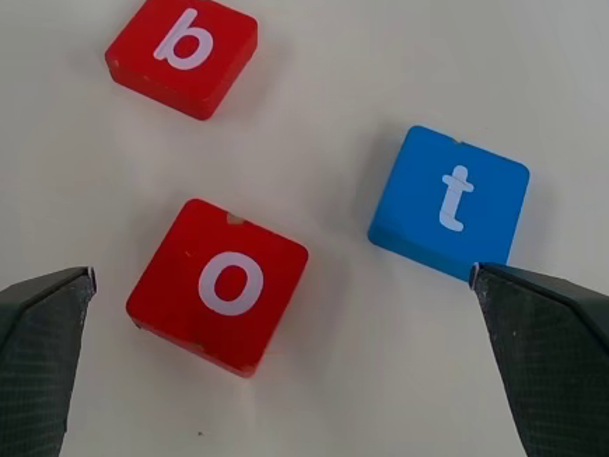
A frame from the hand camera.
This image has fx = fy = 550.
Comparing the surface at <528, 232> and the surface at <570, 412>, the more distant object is the surface at <528, 232>.
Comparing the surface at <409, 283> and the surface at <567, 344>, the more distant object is the surface at <409, 283>.
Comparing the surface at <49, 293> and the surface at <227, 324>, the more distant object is the surface at <227, 324>.
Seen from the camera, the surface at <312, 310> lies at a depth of 13.8cm.
